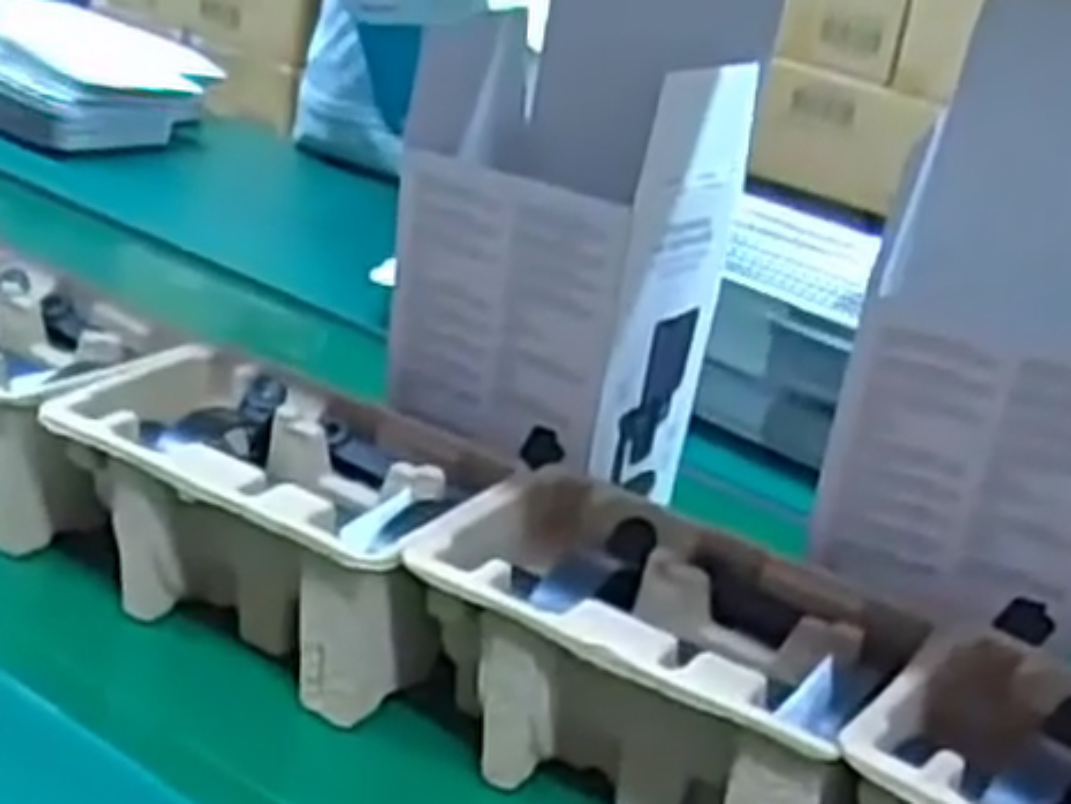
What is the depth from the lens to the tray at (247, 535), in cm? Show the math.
Edges: (44, 429), (414, 577)
True size across the view: about 21.5 cm
Apparent size = sqrt((414 - 44)^2 + (577 - 429)^2) = 399 px
Focal length: about 1580 px
Depth = focal length * true size / apparent size = 1580 * 21.5 / 399 = 85.1 cm
